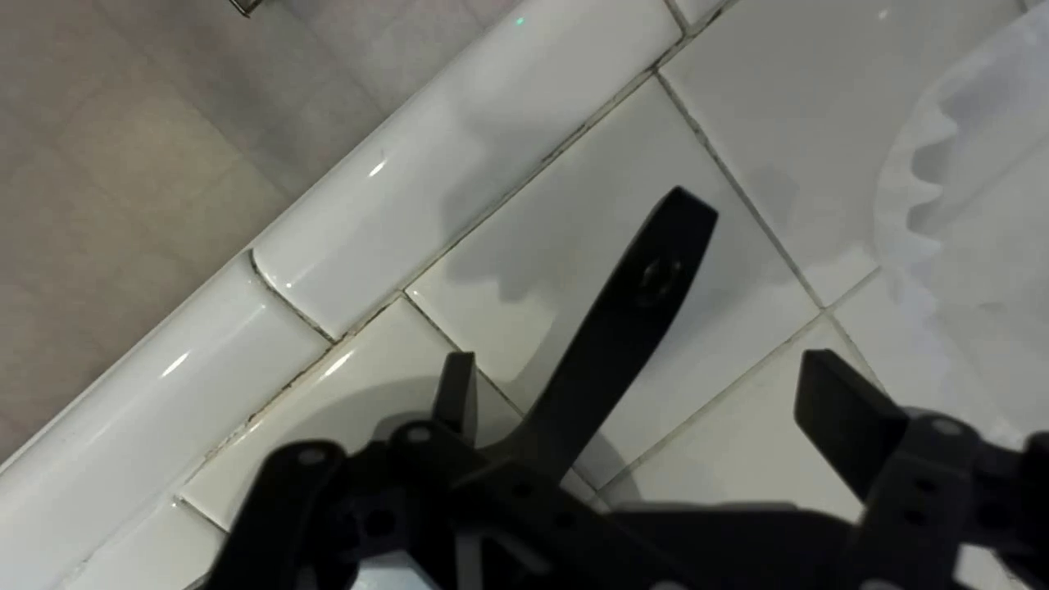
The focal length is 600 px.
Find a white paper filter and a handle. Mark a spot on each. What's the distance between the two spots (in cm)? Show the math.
White paper filter: pixel (976, 287), depth ~ 22.9 cm
Handle: pixel (606, 352), depth ~ 15.8 cm
Difference in the image plane ~ 15.1 cm
Depth difference = 22.9 - 15.8 = 7.1 cm
Straight-line distance = sqrt(difference in the image plane**2 + depth difference**2) = sqrt(15.1**2 + 7.1**2) = 16.7 cm
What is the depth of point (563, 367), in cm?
16.0
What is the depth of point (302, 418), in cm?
21.2
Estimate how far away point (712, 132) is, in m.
0.200
